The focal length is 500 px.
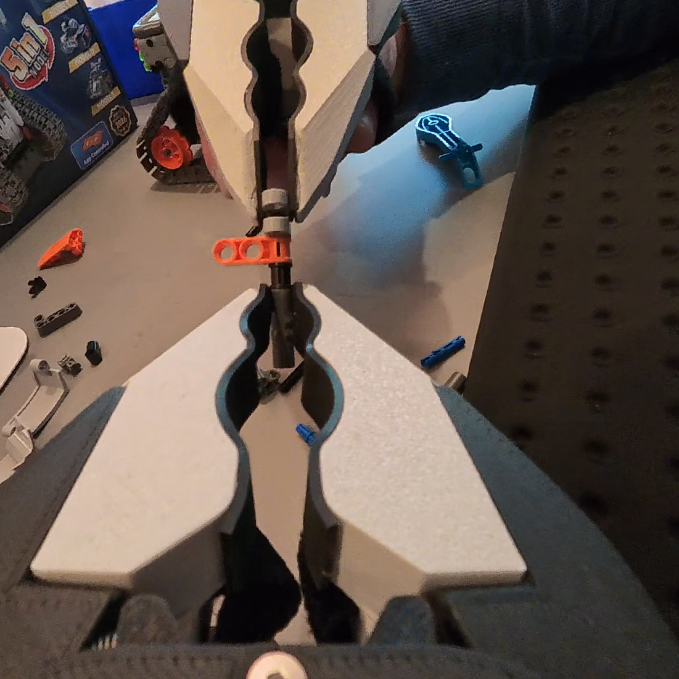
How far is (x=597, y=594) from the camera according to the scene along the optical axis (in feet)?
0.214

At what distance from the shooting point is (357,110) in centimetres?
16.3

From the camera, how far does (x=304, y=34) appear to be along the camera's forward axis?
17.3 cm

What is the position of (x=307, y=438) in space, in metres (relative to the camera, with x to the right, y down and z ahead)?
(-0.017, 0.046, 0.227)

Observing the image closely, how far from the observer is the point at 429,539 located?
0.069 meters

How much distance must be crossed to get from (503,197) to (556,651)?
0.303 meters

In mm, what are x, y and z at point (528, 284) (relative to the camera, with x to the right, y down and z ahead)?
(86, -26, 245)

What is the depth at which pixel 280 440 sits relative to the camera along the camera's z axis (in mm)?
235

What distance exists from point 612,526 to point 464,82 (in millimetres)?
254

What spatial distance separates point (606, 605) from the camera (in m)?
0.064

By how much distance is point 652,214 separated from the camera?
0.258 m

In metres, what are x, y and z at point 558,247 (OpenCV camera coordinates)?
(0.103, -0.044, 0.256)

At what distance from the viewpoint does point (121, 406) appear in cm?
8.6

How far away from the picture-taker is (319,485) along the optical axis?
75mm
